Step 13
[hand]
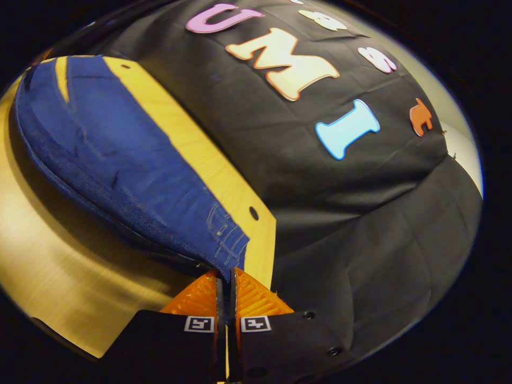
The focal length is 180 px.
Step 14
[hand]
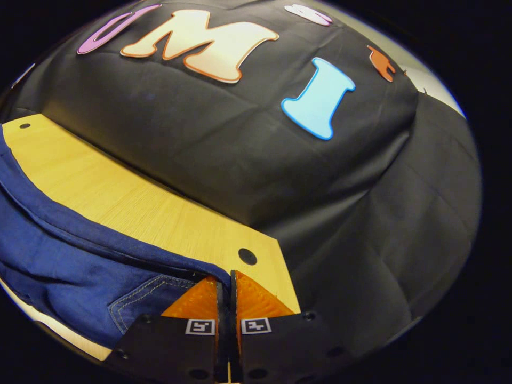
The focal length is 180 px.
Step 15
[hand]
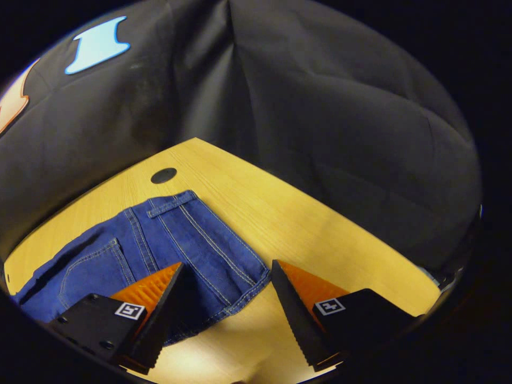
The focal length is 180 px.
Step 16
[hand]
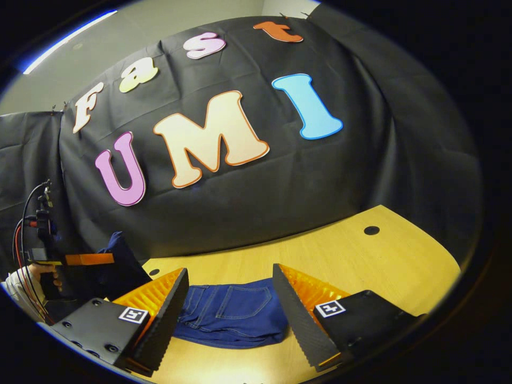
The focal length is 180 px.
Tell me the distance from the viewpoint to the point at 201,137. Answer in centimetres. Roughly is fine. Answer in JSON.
{"answer_cm": 55}
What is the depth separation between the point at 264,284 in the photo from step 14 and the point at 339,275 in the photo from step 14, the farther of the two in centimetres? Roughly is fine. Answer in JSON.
{"answer_cm": 23}
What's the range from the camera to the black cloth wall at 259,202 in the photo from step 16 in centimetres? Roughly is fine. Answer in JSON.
{"answer_cm": 59}
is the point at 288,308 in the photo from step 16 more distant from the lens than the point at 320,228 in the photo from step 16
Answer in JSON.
{"answer": false}
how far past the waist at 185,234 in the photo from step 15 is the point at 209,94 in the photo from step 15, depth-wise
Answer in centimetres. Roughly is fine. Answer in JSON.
{"answer_cm": 25}
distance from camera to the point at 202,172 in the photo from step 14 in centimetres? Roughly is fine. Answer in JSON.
{"answer_cm": 41}
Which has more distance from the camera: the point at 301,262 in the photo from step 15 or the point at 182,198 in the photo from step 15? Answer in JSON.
{"answer": "point at 182,198 in the photo from step 15"}
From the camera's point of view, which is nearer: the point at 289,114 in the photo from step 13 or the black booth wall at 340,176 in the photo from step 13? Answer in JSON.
{"answer": "point at 289,114 in the photo from step 13"}
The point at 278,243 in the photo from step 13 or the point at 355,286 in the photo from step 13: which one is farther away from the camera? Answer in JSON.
{"answer": "point at 278,243 in the photo from step 13"}
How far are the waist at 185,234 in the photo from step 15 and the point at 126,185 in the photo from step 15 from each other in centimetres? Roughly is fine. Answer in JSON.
{"answer_cm": 22}
